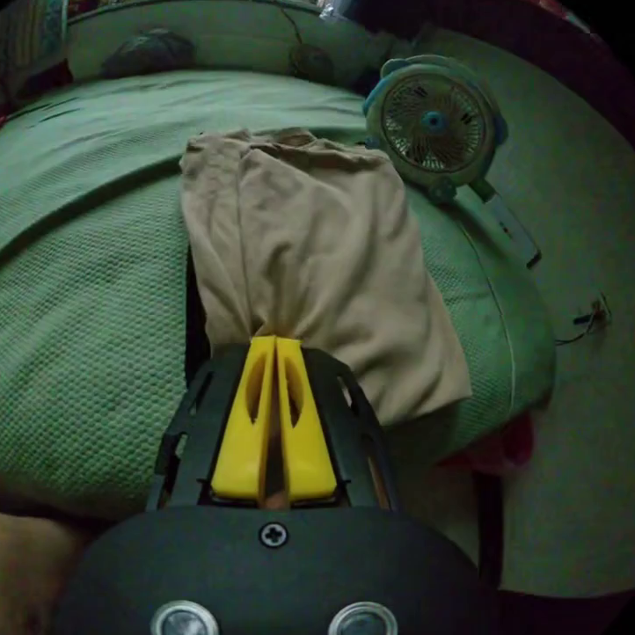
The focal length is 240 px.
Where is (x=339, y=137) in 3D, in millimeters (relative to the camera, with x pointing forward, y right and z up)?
(489, 61, 412)

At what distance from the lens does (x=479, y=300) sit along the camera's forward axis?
16.48 inches

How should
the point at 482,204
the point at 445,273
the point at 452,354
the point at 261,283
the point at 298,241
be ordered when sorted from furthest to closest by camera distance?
the point at 482,204
the point at 445,273
the point at 452,354
the point at 298,241
the point at 261,283

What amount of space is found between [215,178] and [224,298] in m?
0.165

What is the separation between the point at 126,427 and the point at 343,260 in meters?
0.251

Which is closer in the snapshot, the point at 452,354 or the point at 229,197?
the point at 229,197

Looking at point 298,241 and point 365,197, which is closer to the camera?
point 298,241

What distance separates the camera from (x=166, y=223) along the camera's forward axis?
0.261 meters

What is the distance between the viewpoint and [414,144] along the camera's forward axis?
51.1 centimetres

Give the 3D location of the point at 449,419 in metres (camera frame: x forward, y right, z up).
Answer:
(0.284, 0.180, -0.128)

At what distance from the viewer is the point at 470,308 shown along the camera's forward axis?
15.50 inches

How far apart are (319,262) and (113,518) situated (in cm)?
33.7

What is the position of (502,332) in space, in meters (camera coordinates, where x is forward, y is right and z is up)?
(0.411, 0.365, -0.018)

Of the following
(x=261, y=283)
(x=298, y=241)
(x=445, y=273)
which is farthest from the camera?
(x=445, y=273)

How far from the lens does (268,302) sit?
180 millimetres

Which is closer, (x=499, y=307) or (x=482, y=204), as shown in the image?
(x=499, y=307)

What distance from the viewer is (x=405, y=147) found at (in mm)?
520

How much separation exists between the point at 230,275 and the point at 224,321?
0.137 feet

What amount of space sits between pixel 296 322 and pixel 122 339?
0.170 m

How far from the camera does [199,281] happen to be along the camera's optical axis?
17.8cm

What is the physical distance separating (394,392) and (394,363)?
0.027 m

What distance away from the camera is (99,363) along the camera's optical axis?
0.550 feet

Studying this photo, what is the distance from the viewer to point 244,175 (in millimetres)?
243
